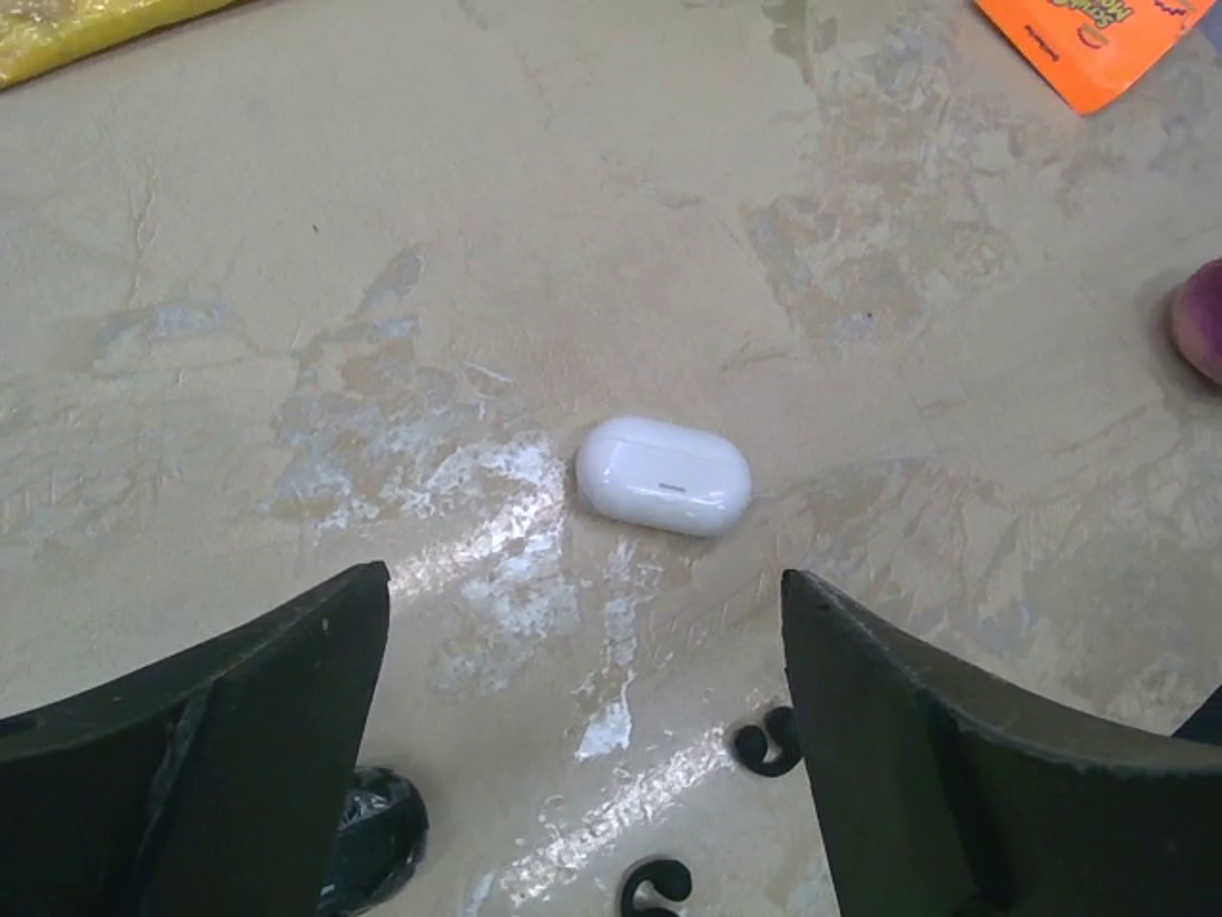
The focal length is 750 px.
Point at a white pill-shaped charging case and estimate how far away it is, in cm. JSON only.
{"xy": [646, 472], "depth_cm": 26.7}
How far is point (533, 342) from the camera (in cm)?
29.7
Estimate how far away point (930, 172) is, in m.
0.379
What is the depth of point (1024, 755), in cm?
6.2
